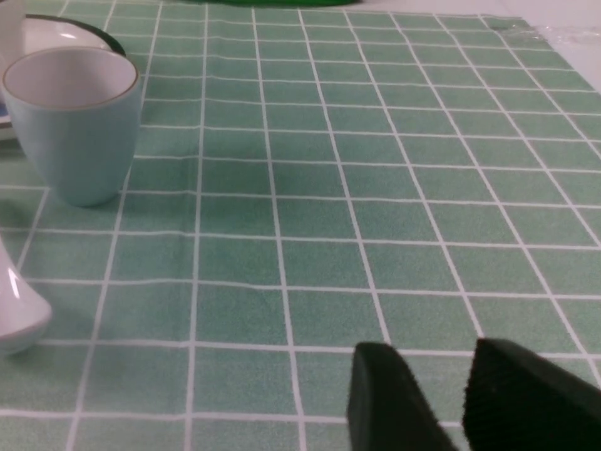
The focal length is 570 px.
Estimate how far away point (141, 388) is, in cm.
25.7
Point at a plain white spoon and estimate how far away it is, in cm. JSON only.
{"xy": [5, 317], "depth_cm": 26.7}
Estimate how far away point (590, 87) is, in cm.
49.1
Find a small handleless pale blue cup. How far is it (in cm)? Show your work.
Location: (69, 85)
Opposite edges: (71, 47), (71, 204)
Apparent span = 204 - 47 = 157 px
Actual span ≈ 9.3 cm
Depth = focal length · actual span / apparent span = 570 · 9.3 / 157 = 33.8 cm
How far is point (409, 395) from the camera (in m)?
0.09
